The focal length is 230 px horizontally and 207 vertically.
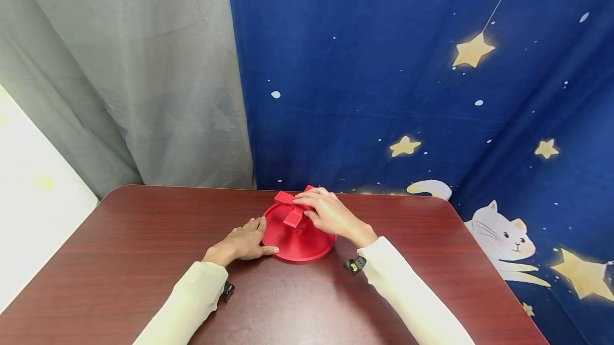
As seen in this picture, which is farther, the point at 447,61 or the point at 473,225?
the point at 473,225

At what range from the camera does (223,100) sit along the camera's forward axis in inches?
18.28

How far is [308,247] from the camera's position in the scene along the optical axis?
21.19 inches

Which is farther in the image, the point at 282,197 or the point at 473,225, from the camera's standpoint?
the point at 473,225

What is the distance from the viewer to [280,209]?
0.62 meters

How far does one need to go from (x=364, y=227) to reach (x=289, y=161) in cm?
27.4

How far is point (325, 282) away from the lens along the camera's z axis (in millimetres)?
490

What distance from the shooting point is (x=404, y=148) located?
58.4cm

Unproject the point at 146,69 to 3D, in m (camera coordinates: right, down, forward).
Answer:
(-0.304, -0.208, 0.414)

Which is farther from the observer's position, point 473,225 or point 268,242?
point 473,225

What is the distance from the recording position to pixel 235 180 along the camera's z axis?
638 mm

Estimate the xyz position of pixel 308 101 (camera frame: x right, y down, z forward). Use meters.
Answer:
(-0.010, -0.161, 0.464)

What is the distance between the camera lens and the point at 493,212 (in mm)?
567

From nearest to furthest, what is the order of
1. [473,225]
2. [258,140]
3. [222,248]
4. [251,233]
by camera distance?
[222,248]
[251,233]
[258,140]
[473,225]

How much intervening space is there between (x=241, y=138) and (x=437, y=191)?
2.037 ft

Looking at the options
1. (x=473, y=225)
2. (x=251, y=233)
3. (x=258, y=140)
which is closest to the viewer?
(x=251, y=233)

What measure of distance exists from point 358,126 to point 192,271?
450 mm

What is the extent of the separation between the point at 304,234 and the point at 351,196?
0.703ft

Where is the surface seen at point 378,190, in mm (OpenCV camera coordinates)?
(205, 62, 706)

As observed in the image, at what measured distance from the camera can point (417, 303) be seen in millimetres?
330

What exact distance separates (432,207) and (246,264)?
0.57 m

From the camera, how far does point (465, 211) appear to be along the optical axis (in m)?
0.68

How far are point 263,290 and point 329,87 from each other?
474 mm
